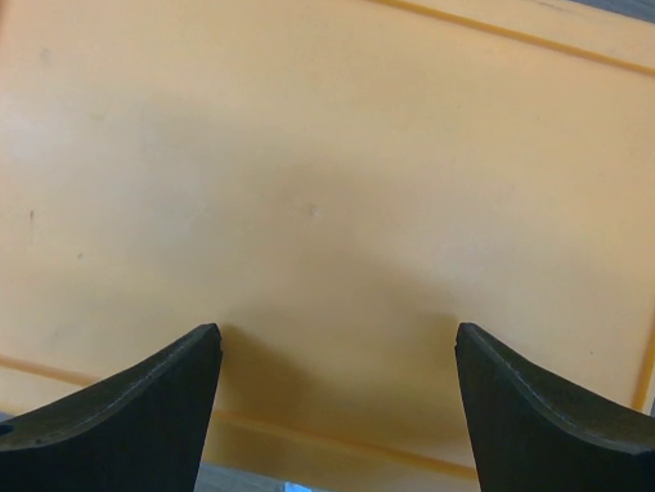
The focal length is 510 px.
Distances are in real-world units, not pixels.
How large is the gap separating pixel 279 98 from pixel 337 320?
69 mm

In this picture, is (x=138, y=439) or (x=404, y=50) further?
(x=404, y=50)

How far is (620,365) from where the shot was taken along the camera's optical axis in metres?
0.150

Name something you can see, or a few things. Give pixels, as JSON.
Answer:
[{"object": "white scrap", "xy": [292, 491]}]

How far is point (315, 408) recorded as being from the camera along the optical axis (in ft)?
0.499

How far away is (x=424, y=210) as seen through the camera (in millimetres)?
153

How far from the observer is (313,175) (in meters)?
0.154

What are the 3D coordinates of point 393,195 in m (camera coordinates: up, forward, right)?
(0.015, 0.153, 0.020)

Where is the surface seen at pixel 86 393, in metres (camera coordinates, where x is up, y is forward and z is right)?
(-0.028, 0.097, -0.046)

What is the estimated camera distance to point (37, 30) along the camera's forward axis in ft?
0.514

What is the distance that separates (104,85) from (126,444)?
11.0 centimetres

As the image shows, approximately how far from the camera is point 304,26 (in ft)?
0.506

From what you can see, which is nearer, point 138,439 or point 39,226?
point 138,439

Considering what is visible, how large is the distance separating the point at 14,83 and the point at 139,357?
0.090 meters

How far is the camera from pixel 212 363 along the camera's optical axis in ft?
0.470

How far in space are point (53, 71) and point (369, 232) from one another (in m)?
0.106

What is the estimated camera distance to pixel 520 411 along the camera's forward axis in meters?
0.090
